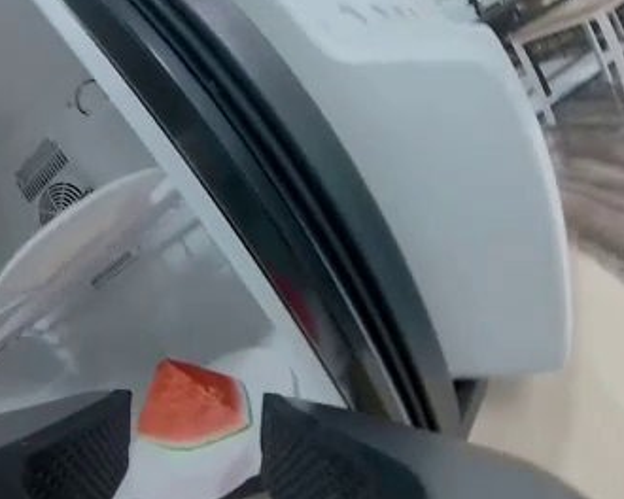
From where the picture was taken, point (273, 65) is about 0.076 m away.
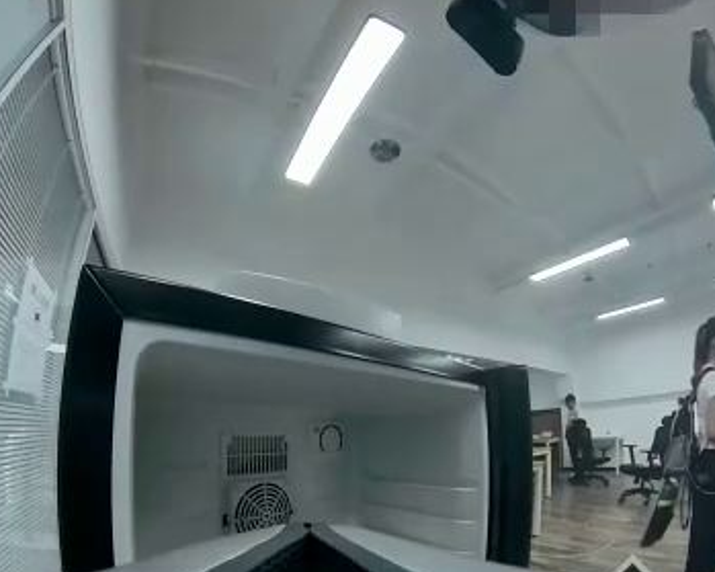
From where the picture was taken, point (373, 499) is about 0.389 m away.
